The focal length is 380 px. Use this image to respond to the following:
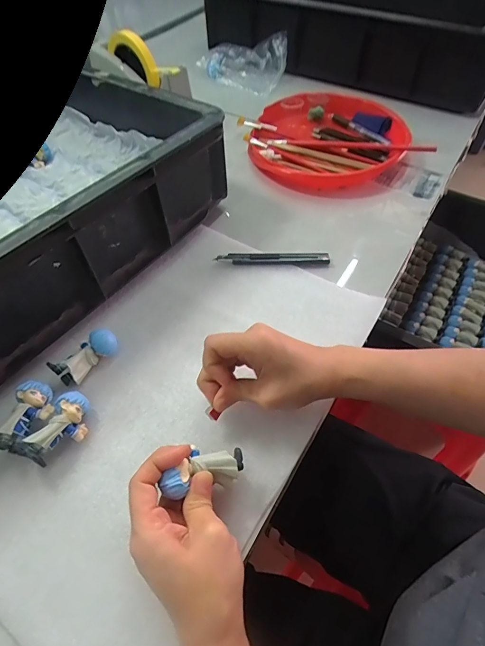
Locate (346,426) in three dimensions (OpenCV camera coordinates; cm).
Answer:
(13.5, 13.4, 49.2)

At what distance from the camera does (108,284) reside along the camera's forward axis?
0.418 m

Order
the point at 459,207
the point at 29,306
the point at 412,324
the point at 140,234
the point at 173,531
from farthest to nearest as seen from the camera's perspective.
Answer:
1. the point at 459,207
2. the point at 412,324
3. the point at 140,234
4. the point at 29,306
5. the point at 173,531

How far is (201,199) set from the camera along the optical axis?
0.490m

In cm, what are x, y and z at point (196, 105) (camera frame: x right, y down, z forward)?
(-5.3, -25.1, 43.6)

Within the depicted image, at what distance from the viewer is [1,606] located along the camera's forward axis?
0.260 m

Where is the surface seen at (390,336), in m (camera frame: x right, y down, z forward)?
(0.226, 0.021, 0.580)

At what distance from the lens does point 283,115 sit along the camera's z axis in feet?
2.120

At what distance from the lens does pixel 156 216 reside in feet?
1.407

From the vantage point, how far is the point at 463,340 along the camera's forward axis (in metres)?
0.684

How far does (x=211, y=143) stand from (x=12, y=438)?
0.365 meters

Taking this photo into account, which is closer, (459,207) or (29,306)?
(29,306)

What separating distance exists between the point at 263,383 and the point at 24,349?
9.52 inches

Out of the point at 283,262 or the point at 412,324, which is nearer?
the point at 283,262

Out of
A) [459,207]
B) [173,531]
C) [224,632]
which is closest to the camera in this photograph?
[224,632]

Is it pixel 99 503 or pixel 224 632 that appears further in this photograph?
pixel 99 503

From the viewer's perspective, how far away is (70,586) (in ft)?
0.874

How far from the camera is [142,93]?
0.468 m

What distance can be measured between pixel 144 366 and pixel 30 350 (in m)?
0.114

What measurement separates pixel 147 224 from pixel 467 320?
1.996 feet

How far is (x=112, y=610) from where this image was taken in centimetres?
25.8

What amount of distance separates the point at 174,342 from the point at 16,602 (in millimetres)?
235

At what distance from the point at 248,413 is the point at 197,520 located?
11.4 cm
